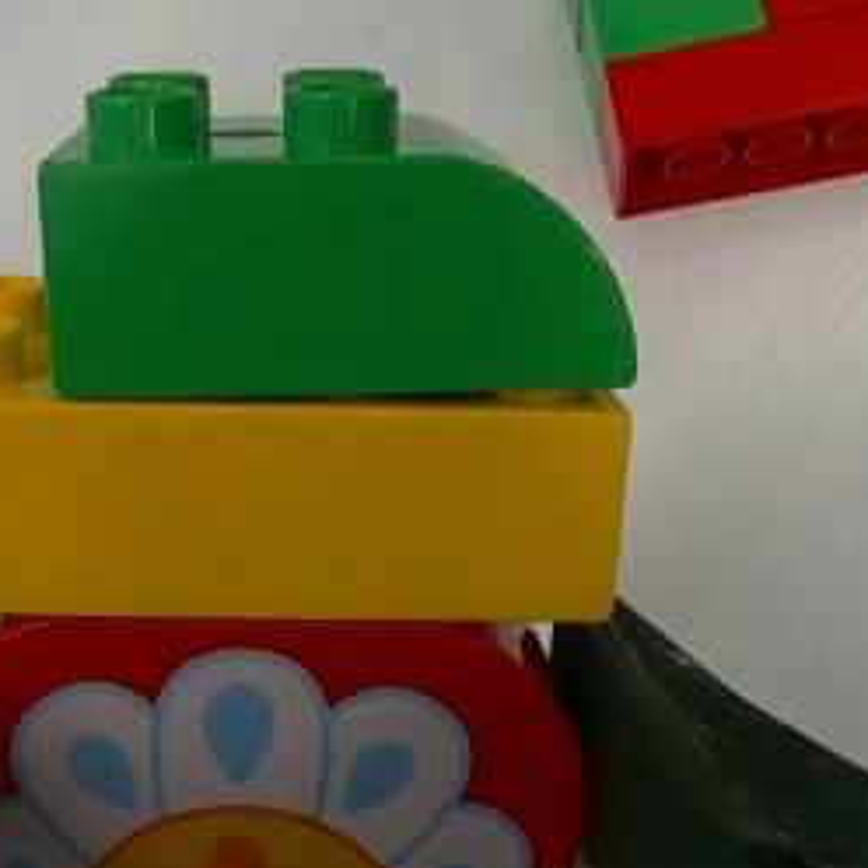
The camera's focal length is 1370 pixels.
Discarding the one that sits lower in the picture, which of the green lego at column 327, row 250 or the yellow brick at column 15, row 498 is kept?

The green lego.

From the camera's view, the space between the green lego at column 327, row 250 and the yellow brick at column 15, row 498 lies on which side of the yellow brick at column 15, row 498, left or right?

Right.

For a viewer looking at a mirror reflection of this photo, which item sits on the left-hand side, the yellow brick at column 15, row 498 or the green lego at column 327, row 250?

The green lego.

